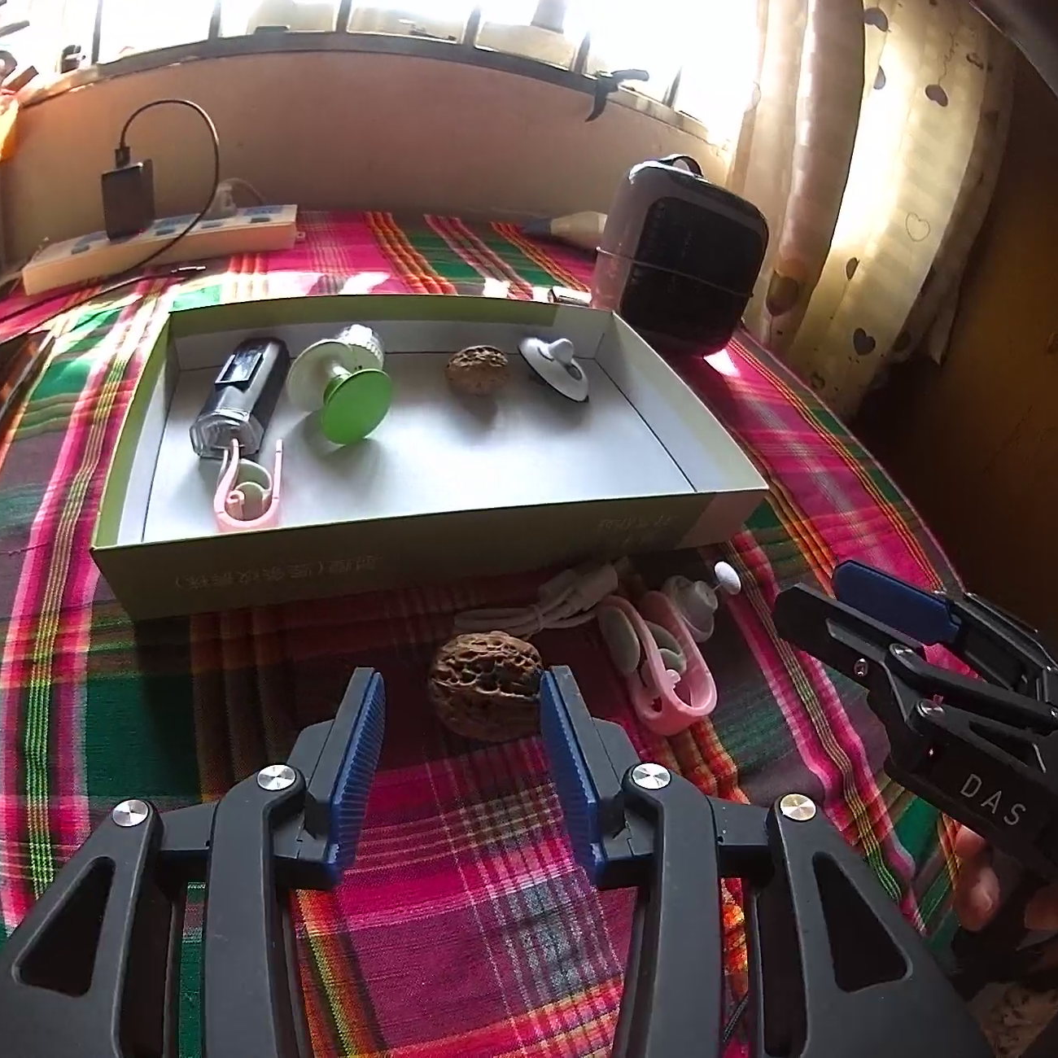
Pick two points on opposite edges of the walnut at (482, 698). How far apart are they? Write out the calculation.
Real span ≈ 2.9 cm
Opposite edges: (479, 741), (489, 632)
Span in the image = √((489 − 479)² + (741 − 632)²) = 109 px
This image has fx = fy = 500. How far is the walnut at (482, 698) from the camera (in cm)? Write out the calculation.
Distance from the camera = focal length × real span ÷ span in the image = 500 × 2.9 ÷ 109 = 13.3 cm
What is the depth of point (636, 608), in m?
0.17
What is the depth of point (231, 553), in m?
0.12
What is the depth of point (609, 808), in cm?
7.2
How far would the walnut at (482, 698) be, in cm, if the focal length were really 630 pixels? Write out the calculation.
Distance from the camera = focal length × real span ÷ span in the image = 630 × 2.9 ÷ 109 = 16.8 cm
